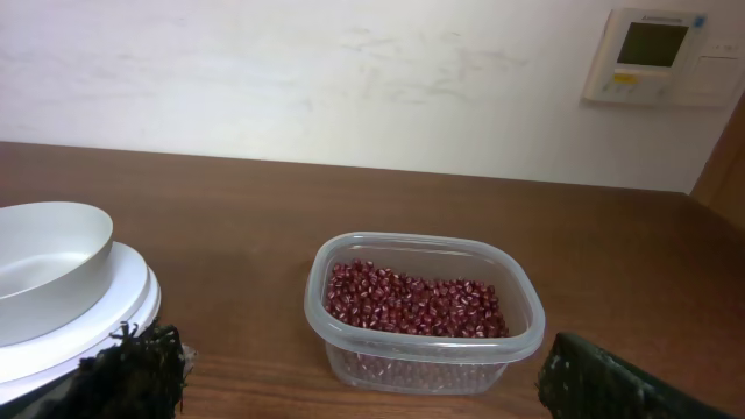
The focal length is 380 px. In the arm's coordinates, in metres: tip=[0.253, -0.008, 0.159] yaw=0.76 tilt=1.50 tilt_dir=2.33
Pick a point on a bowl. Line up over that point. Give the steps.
Bowl: at (55, 233)
Going straight down, the gripper lands: below the picture
Offset right in the picture ≈ -0.249 m
Offset up in the picture ≈ 0.186 m
Picture right, in the arm's axes = (cos(yaw), sin(yaw)) = (cos(0.76), sin(0.76)) = (0.725, 0.689)
Picture up, in the arm's axes = (-sin(yaw), cos(yaw)) = (-0.689, 0.725)
Move = offset right · picture right + offset up · picture up = -0.249 · (0.725, 0.689) + 0.186 · (-0.689, 0.725) = (-0.309, -0.037) m
Goal = tip + move = (0.253, -0.008) + (-0.309, -0.037) = (-0.056, -0.045) m
Distance to move = √((-0.309)² + (-0.037)²) = 0.311 m
Lined up before the move (within 0.02 m)? 0.311 ≥ 0.02, so no
